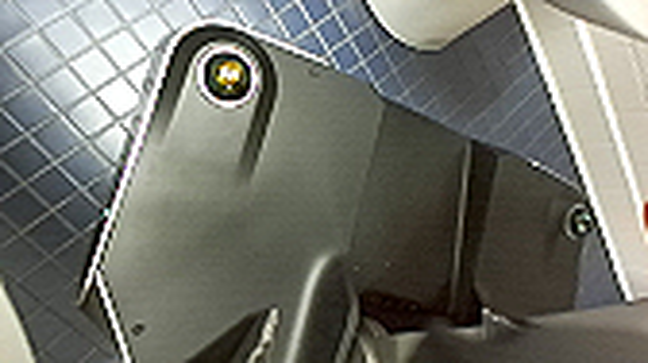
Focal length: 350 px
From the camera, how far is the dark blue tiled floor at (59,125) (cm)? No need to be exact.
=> 50
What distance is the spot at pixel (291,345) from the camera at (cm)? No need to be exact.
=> 34
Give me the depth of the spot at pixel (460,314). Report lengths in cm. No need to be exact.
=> 45
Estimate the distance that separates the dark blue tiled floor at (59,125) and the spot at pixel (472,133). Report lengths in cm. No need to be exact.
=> 80
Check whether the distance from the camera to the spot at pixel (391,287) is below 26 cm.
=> nope
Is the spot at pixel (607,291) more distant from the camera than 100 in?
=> nope
